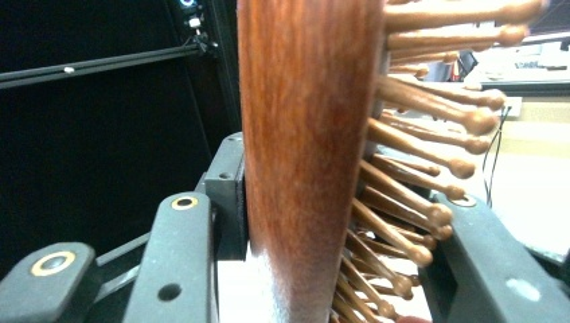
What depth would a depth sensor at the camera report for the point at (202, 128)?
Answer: approx. 1408 millimeters
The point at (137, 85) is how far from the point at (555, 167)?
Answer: approx. 1688 millimeters
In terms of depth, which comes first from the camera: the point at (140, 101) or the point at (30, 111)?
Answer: the point at (30, 111)
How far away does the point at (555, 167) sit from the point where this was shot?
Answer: approx. 1159 millimeters
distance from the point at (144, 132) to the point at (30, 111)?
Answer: approx. 365 millimeters
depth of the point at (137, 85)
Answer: approx. 1137 millimeters
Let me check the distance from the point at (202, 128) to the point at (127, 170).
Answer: approx. 388 millimeters
